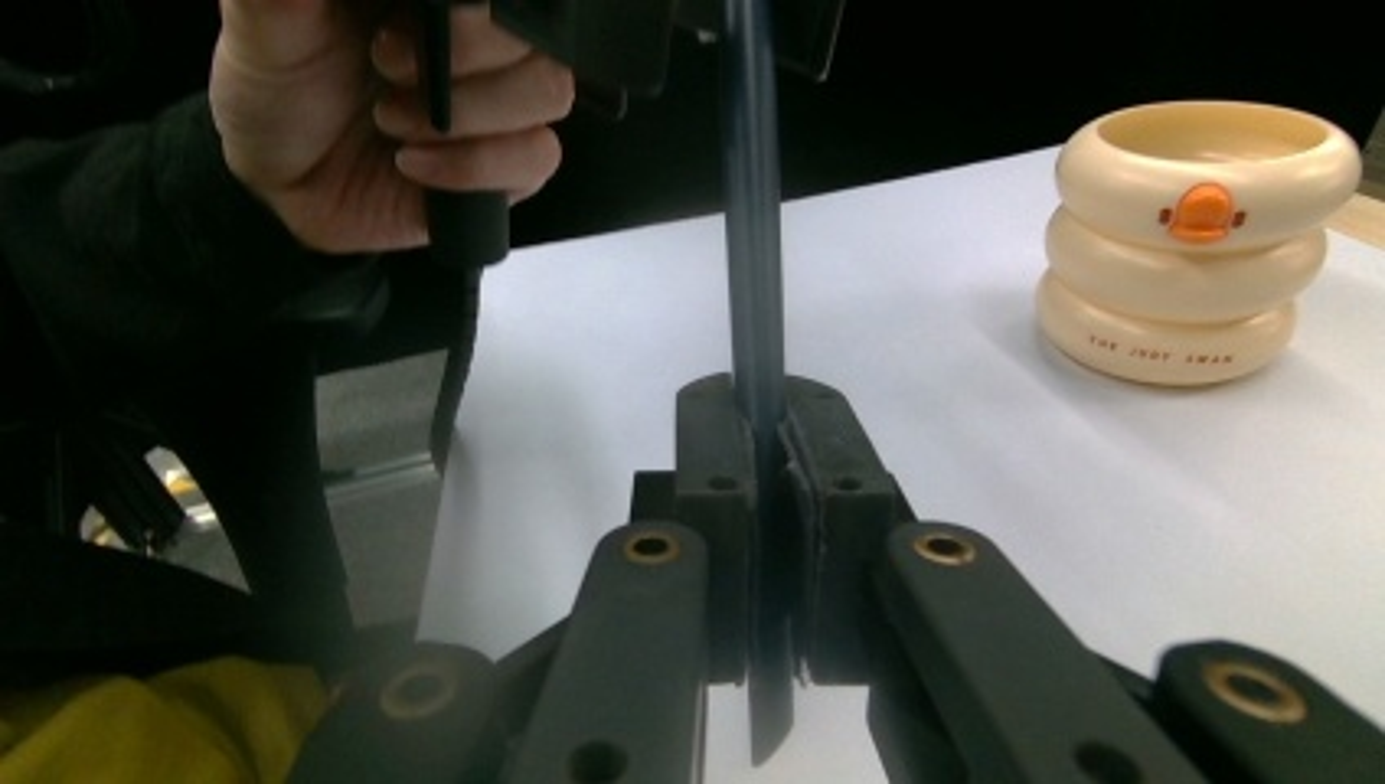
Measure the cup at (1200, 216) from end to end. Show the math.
True size ≈ 12.7 cm
Edges: (1174, 384), (1219, 103)
Size in pixels = √((1219 - 1174)² + (384 - 103)²) = 285 px
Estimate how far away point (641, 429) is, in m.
0.339
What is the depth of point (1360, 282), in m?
0.351
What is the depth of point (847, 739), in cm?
20.5
